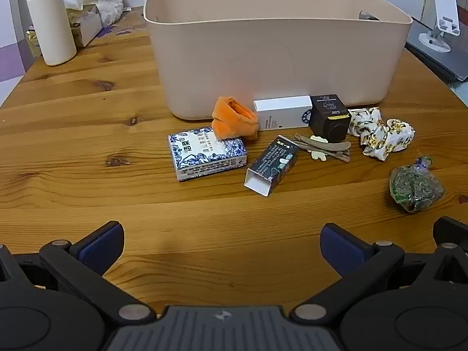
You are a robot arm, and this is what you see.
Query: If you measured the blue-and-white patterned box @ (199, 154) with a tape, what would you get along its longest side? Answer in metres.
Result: 0.064 metres
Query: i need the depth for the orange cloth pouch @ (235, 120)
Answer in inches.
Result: 10.1 inches
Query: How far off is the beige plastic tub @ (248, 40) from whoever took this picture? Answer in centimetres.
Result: 25.2 centimetres
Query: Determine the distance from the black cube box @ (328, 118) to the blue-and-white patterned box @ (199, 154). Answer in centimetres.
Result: 13.0 centimetres
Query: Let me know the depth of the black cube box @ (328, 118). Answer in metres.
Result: 0.280 metres
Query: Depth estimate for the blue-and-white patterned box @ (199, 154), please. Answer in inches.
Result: 10.3 inches
